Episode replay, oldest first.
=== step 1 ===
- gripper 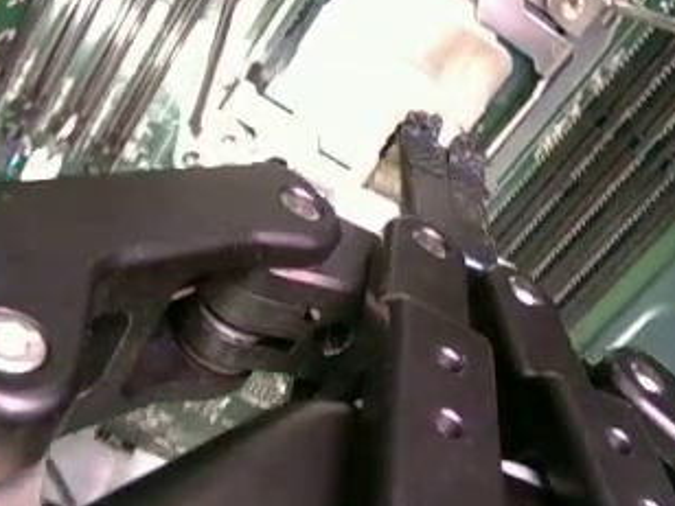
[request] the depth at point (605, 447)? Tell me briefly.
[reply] Roughly 9.0cm.
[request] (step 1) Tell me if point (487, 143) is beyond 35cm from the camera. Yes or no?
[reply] No.
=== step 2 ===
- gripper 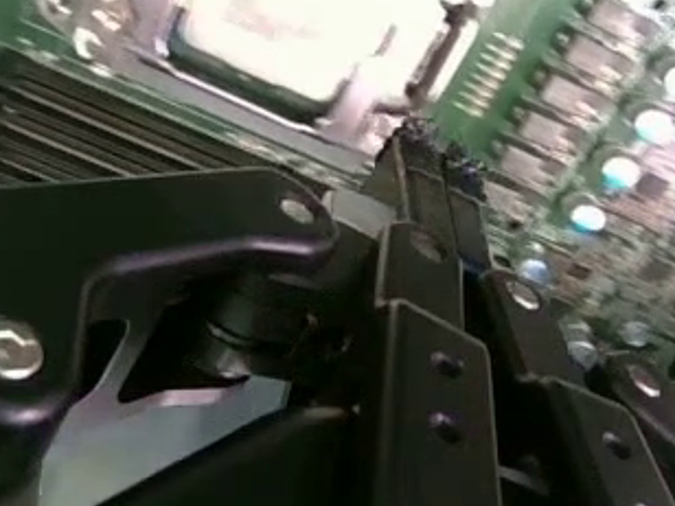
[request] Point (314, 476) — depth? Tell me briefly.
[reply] Its depth is about 7.9cm.
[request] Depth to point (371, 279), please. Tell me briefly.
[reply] Point (371, 279) sits about 10.9cm away.
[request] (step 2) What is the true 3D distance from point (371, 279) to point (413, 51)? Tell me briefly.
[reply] approx 10.6cm
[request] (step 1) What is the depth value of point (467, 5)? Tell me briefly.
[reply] 18.8cm.
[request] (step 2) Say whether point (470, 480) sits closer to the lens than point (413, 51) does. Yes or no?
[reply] Yes.
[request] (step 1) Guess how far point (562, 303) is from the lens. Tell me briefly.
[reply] Estimated at 23.2cm.
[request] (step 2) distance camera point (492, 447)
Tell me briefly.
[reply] The depth is 8.3cm.
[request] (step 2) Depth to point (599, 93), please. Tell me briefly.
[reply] Looks like 20.8cm.
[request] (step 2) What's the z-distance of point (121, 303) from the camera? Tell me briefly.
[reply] Its depth is about 9.1cm.
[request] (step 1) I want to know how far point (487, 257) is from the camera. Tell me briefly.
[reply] Somewhere near 12.9cm.
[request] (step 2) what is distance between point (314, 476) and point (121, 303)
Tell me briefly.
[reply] It comes to 2.8cm.
